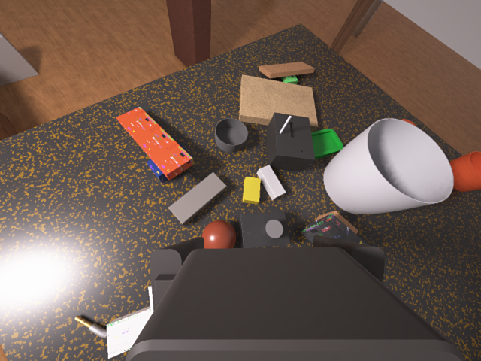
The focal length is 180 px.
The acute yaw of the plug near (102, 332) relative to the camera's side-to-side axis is 27 degrees.
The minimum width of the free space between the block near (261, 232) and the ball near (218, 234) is 0.012 meters.
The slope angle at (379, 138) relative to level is 88 degrees.
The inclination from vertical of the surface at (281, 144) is 90 degrees.
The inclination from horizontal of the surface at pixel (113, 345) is 0 degrees.
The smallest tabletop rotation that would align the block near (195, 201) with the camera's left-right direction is 45 degrees.
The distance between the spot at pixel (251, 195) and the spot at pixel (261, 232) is 0.087 meters.
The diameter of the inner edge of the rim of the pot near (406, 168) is 0.184 meters.
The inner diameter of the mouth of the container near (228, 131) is 0.080 meters.
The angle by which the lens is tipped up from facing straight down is 24 degrees.
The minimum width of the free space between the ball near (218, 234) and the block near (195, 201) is 0.036 meters.
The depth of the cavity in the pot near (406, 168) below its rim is 0.152 meters.
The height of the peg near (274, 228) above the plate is 0.033 meters.
